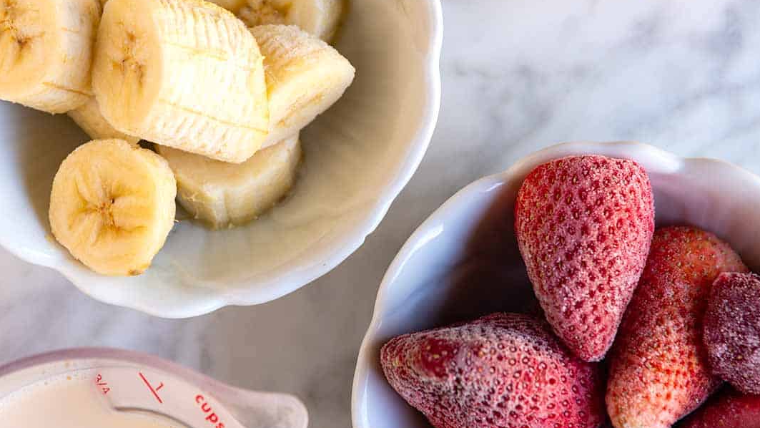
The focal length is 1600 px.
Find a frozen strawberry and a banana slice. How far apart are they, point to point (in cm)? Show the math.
Frozen strawberry: at (500, 388), depth ≈ 31.7 cm
Banana slice: at (181, 74), depth ≈ 31.4 cm
Gap in the image plane ≈ 8.8 cm
Depth gap = 31.7 − 31.4 = 0.3 cm
Total distance = √(gap in the image plane² + depth gap²) = √(8.8² + 0.3²) = 8.8 cm
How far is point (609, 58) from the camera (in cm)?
37.6
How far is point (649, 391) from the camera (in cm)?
32.1
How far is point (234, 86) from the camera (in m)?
0.319
